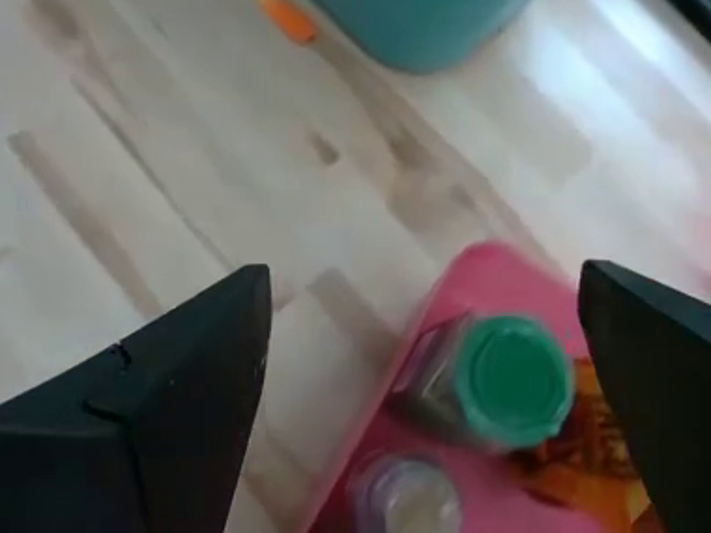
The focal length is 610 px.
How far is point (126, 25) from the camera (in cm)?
34.0
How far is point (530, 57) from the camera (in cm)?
39.5
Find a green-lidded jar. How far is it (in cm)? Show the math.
Location: (483, 386)
Endpoints: (480, 447), (485, 318)
Size in the image = √((485 − 480)² + (447 − 318)²) = 129 px
True size ≈ 4.5 cm
Depth = focal length × true size / size in the image = 610 × 4.5 / 129 = 21.3 cm
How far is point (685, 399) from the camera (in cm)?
8.4
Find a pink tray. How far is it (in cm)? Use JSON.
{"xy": [491, 283], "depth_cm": 32.0}
